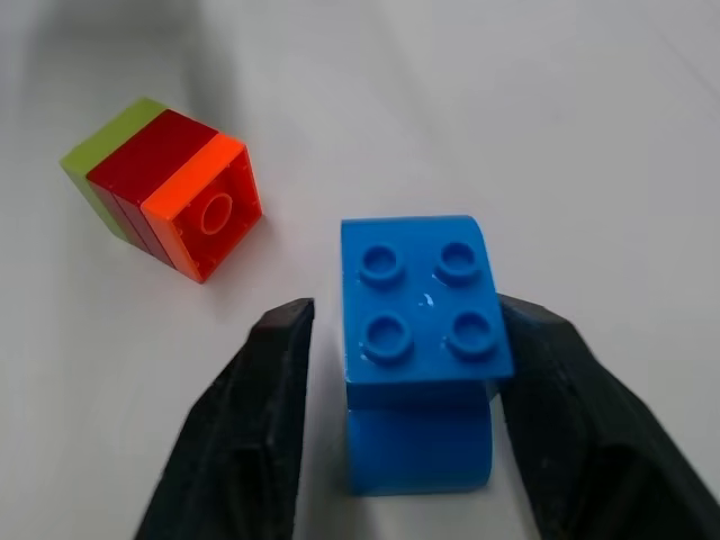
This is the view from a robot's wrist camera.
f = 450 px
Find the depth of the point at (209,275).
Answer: 13.6 centimetres
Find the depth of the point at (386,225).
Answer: 9.6 centimetres
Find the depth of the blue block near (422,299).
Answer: 8.6 centimetres
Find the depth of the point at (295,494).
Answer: 8.1 centimetres
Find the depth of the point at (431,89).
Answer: 18.1 centimetres
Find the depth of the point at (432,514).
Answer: 9.9 centimetres
